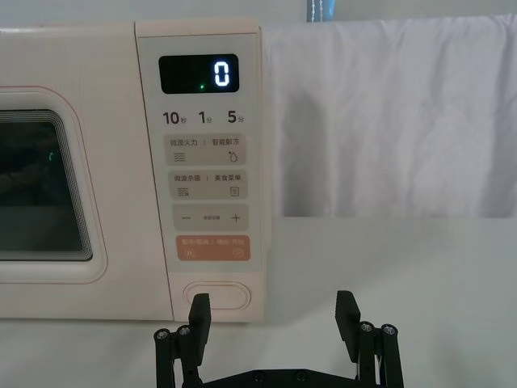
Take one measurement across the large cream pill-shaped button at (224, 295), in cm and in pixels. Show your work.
Real size ~ 5.7 cm
Opposite edges: (183, 295), (250, 295)
Apparent size = 250 - 183 = 67 px
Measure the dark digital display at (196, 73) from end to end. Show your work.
Real size ~ 5.2 cm
Opposite edges: (160, 73), (238, 73)
Apparent size = 238 - 160 = 78 px
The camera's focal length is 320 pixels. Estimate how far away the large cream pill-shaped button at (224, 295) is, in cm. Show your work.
Depth = focal length * real size / apparent size = 320 * 5.7 / 67 = 27.2 cm
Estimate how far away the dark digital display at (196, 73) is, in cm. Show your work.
Depth = focal length * real size / apparent size = 320 * 5.2 / 78 = 21.3 cm
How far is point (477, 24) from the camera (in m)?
0.48
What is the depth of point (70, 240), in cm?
26.5
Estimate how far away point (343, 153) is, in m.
0.57
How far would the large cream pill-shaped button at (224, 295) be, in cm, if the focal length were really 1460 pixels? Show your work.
Depth = focal length * real size / apparent size = 1460 * 5.7 / 67 = 124.2 cm
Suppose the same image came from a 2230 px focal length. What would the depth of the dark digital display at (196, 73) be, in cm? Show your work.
Depth = focal length * real size / apparent size = 2230 * 5.2 / 78 = 148.7 cm
